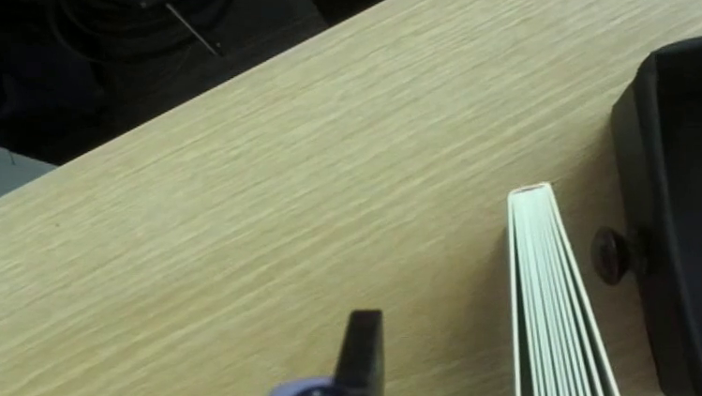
[request] Which sits closer to the camera, the round stud near (611, 257) or the spot at (241, 161), in this frame? Tell me briefly.
[reply] That would be the round stud near (611, 257).
[request] Now determine: the spot at (502, 230) or the spot at (620, 247), which is farther from the camera? Tell me briefly.
[reply] The more distant is the spot at (502, 230).
[request] Find the real distance, not the image one, between the spot at (484, 34) and the round stud near (611, 257). Measure in cm. Tell me briefly.
[reply] Looks like 12.1 cm.
